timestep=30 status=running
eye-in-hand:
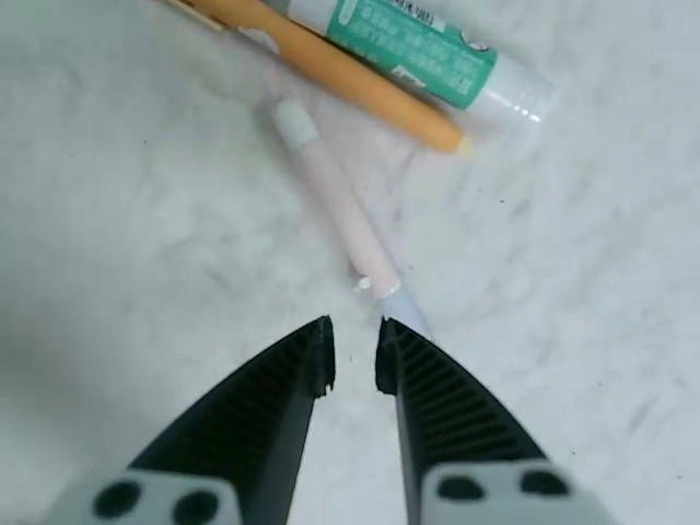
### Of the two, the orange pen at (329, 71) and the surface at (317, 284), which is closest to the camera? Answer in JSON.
{"value": "orange pen at (329, 71)"}

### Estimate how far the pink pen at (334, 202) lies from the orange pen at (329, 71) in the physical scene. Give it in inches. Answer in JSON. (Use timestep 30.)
{"value_in": 1.6}

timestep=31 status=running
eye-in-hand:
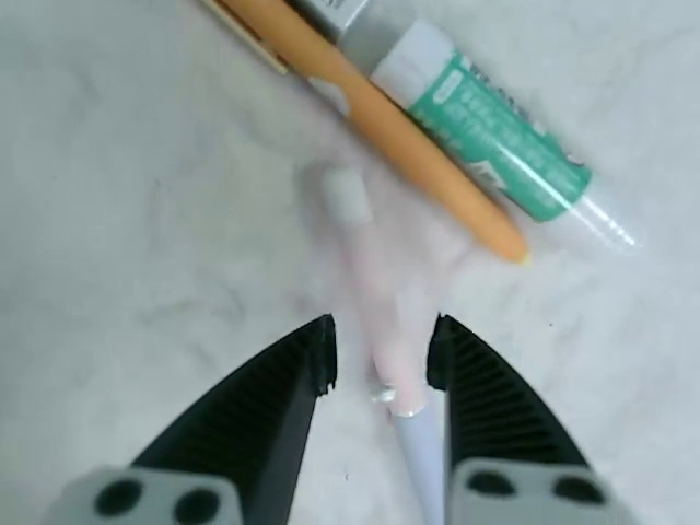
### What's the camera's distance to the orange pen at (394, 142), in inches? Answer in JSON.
{"value_in": 5.0}

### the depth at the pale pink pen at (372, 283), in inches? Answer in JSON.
{"value_in": 5.6}

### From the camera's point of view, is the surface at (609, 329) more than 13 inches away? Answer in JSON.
{"value": false}

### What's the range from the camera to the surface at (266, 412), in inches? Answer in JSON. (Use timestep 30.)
{"value_in": 3.8}

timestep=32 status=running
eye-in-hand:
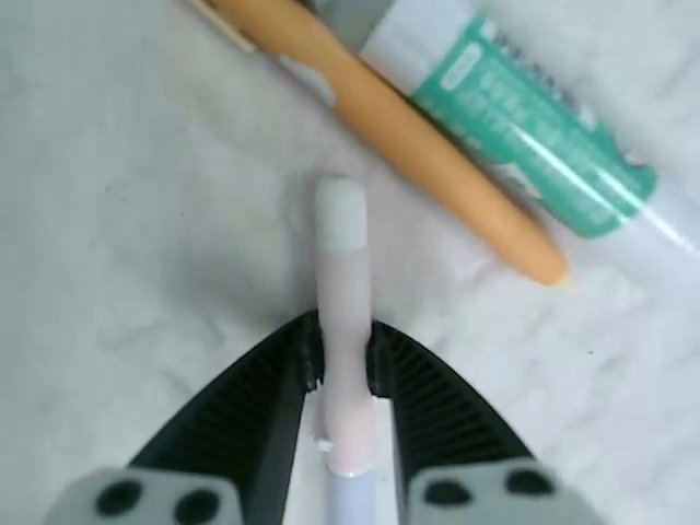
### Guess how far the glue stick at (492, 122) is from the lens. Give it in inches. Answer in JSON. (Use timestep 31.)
{"value_in": 4.8}

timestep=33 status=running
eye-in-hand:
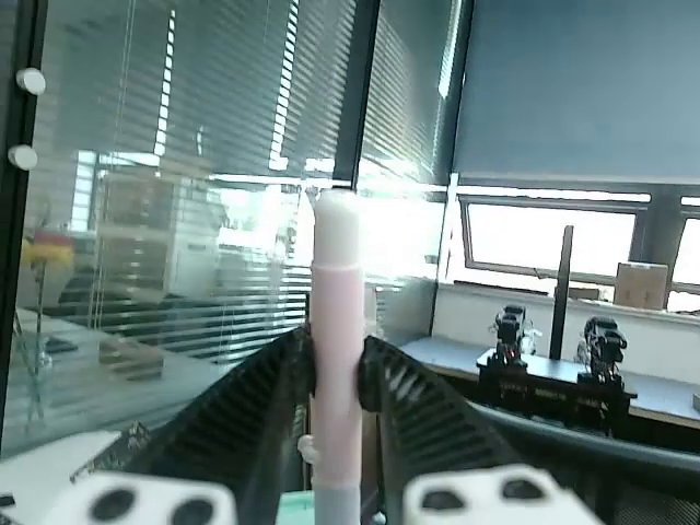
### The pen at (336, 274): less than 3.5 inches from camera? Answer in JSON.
{"value": false}

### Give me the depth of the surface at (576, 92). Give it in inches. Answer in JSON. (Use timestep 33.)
{"value_in": 72.8}

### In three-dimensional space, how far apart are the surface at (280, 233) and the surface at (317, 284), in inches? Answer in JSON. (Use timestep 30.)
{"value_in": 0.9}

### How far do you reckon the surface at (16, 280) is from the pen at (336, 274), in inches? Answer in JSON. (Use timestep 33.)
{"value_in": 29.5}

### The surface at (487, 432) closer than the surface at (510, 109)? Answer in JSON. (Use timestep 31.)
{"value": true}

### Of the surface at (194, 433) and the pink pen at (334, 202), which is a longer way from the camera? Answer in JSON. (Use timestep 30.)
{"value": "pink pen at (334, 202)"}

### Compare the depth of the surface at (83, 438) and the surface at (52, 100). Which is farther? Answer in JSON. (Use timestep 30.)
{"value": "surface at (83, 438)"}

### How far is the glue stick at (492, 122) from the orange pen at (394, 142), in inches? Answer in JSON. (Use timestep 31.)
{"value_in": 1.0}

